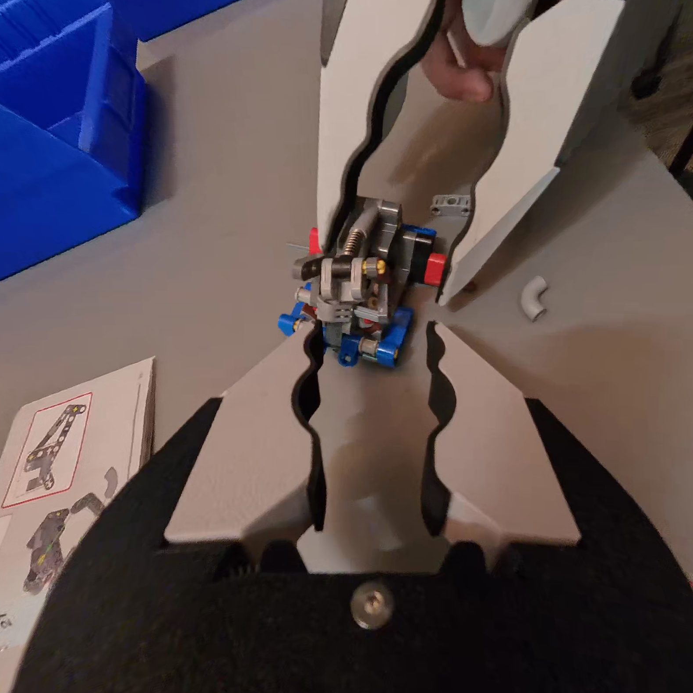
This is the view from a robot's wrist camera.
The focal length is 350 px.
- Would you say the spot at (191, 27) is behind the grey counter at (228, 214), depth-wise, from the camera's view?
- Yes
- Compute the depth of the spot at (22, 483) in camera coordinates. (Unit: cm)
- 21.2 centimeters
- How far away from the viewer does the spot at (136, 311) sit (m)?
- 0.249 meters
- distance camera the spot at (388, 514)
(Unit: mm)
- 145 millimeters
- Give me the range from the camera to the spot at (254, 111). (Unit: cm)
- 29.5 centimeters
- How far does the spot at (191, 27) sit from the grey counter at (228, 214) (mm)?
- 371 millimeters
